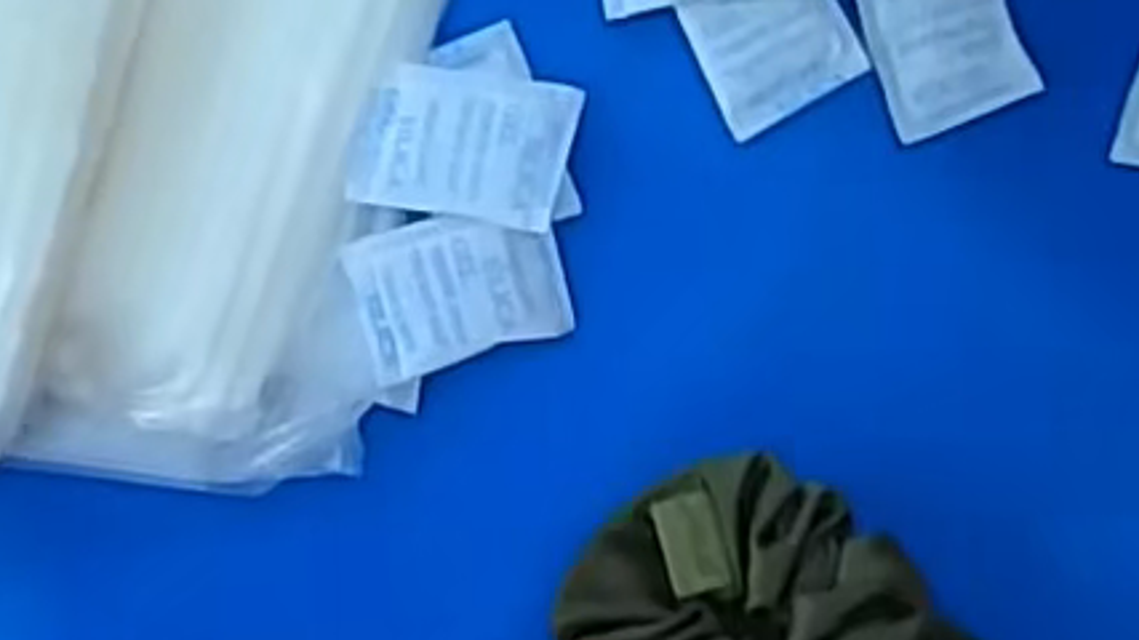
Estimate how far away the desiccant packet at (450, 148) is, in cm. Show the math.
Edges: (358, 130), (567, 165)
Real size ≈ 4.7 cm
Apparent size = √((567 − 358)² + (165 − 130)²) = 212 px
Focal length ≈ 1580 px
Depth = focal length × real size ÷ apparent size = 1580 × 4.7 ÷ 212 = 35.0 cm
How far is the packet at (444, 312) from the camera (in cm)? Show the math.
Edges: (357, 315), (559, 257)
Real size ≈ 4.7 cm
Apparent size = √((559 − 357)² + (315 − 257)²) = 210 px
Depth = focal length × real size ÷ apparent size = 1580 × 4.7 ÷ 210 = 35.4 cm
